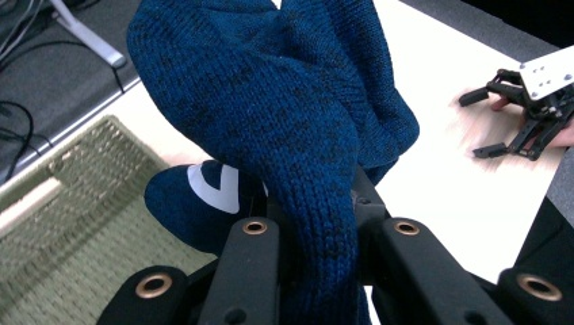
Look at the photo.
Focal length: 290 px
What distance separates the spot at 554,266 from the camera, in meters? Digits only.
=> 0.45
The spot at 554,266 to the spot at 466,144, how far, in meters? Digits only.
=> 0.23
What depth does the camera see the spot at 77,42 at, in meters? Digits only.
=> 1.44
